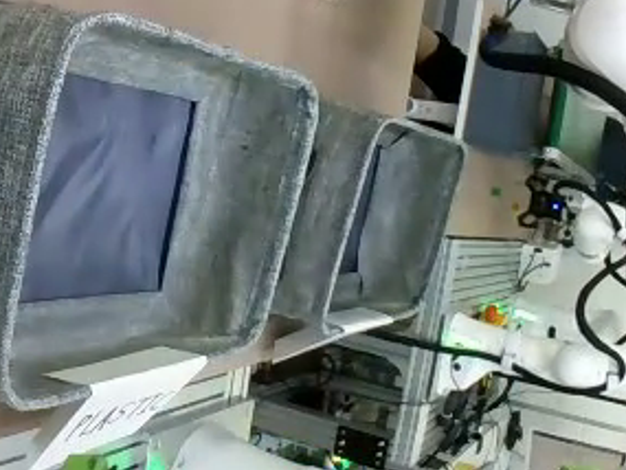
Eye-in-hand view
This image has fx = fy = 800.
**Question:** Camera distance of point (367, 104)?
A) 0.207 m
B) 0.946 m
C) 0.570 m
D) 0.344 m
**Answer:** B)

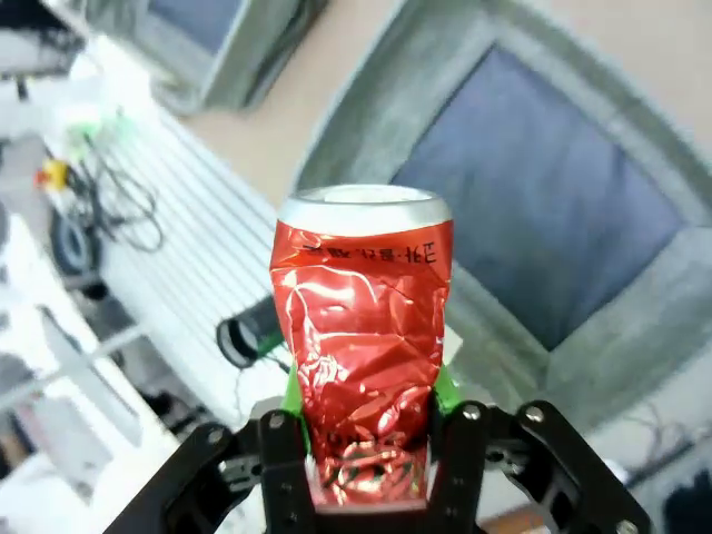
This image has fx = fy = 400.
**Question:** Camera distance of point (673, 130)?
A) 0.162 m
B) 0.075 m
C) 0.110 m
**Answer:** A)

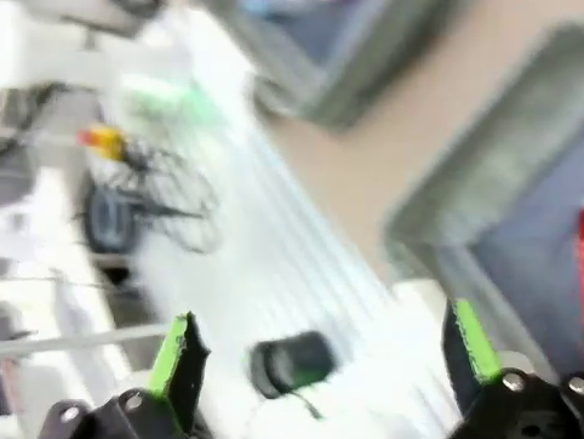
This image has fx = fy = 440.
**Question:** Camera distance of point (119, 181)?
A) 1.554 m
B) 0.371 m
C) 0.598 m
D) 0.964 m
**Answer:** D)

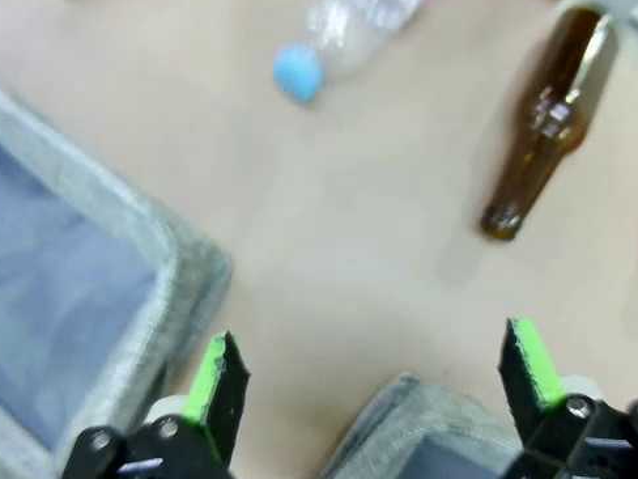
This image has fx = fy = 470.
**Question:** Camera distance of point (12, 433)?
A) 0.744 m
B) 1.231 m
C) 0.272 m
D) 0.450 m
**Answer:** C)

